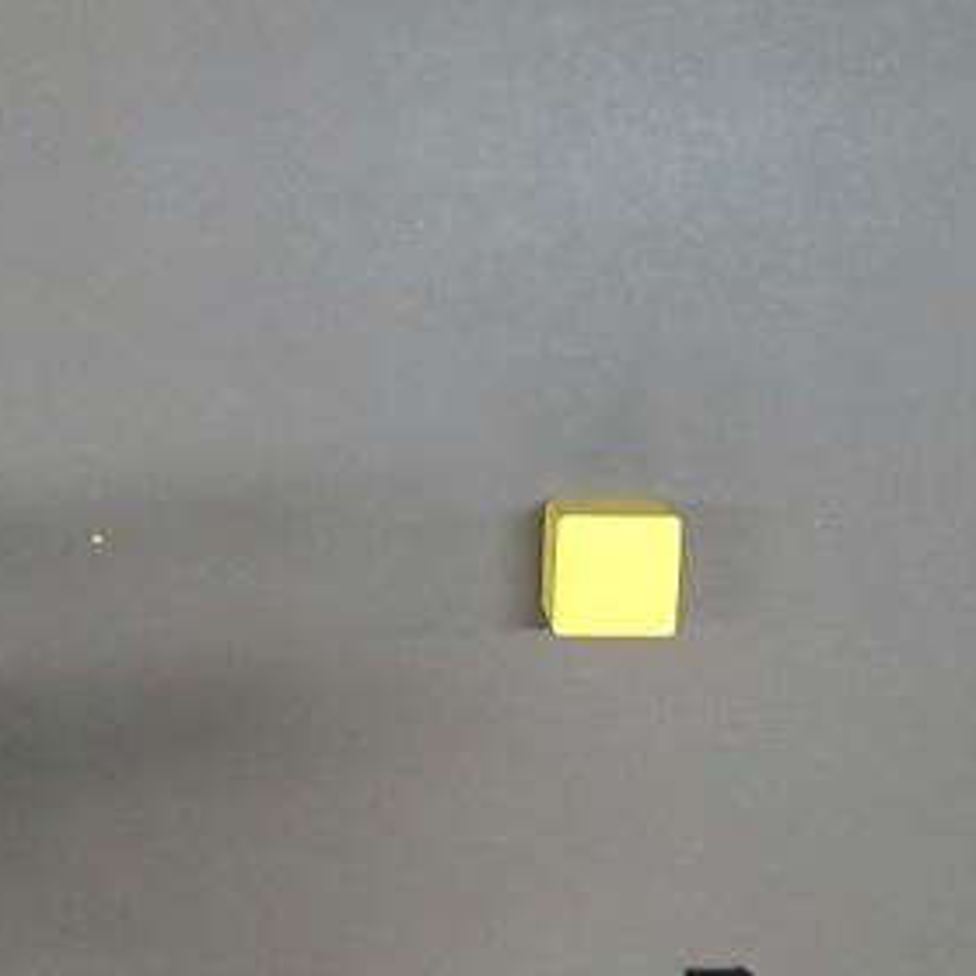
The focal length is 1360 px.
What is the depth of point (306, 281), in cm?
57.5
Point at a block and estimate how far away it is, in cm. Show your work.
Location: (613, 550)
Opposite edges: (543, 566), (680, 566)
Size in the image = 680 - 543 = 137 px
Real size ≈ 5.5 cm
Distance from the camera = focal length · real size / size in the image = 1360 · 5.5 / 137 = 54.6 cm
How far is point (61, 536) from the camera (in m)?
0.597
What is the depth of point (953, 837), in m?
0.605
